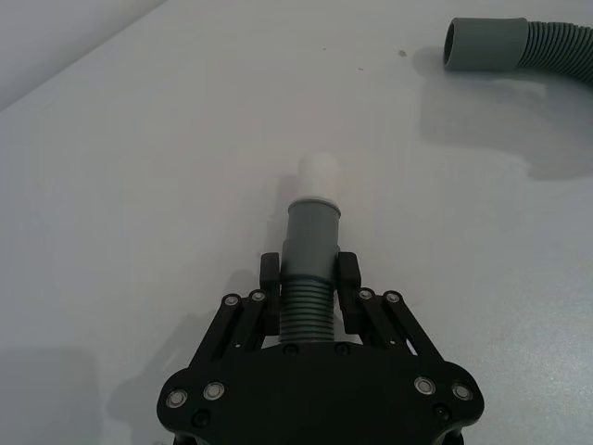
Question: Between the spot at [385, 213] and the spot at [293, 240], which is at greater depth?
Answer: the spot at [385, 213]

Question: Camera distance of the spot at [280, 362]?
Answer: 3.9 inches

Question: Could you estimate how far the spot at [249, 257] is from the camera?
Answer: 7.5 inches

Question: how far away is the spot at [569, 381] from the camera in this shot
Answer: 5.9 inches

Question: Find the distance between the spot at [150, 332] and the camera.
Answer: 6.9 inches

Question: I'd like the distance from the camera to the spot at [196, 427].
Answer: 3.3 inches

